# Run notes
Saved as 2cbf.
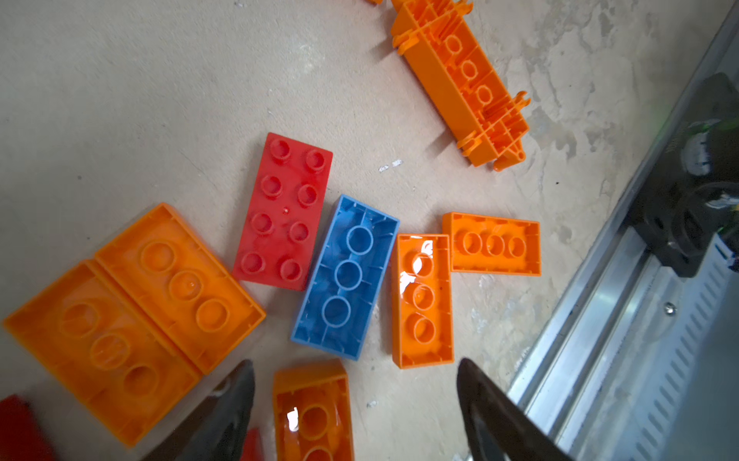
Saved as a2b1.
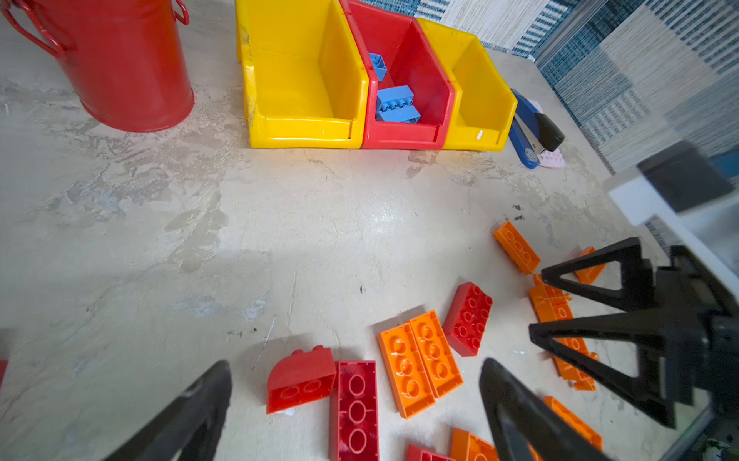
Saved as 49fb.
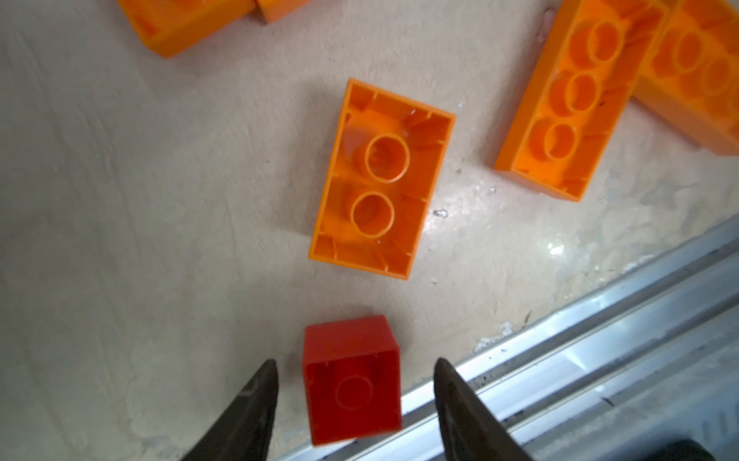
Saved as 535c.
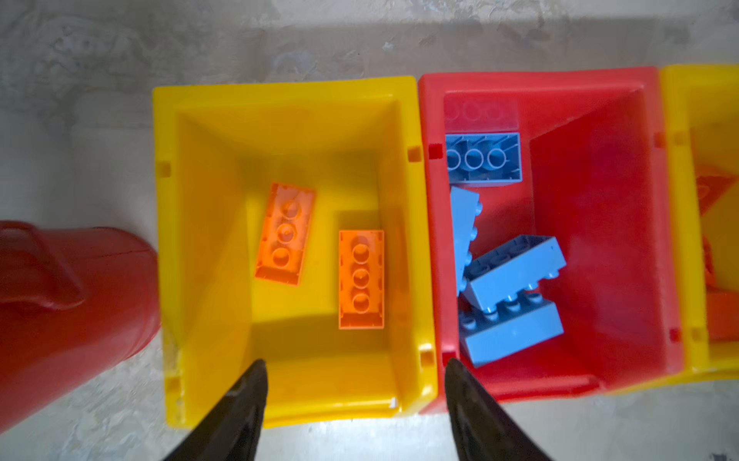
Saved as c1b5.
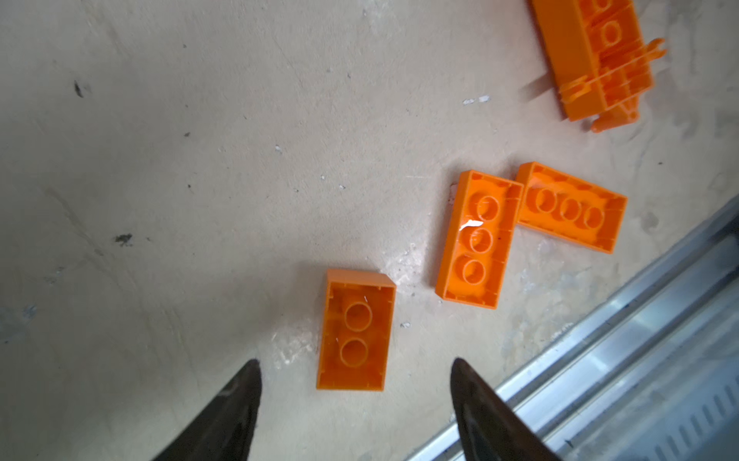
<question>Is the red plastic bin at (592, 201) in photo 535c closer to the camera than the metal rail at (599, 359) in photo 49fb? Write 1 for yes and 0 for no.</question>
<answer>0</answer>
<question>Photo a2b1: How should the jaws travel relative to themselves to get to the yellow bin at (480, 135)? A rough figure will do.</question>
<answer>18 cm to the right, 3 cm up and 32 cm forward</answer>
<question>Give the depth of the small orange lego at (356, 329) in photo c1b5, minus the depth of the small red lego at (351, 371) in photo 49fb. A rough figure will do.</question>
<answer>3 cm</answer>
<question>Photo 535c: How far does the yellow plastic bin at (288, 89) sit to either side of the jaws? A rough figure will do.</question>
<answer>3 cm to the left</answer>
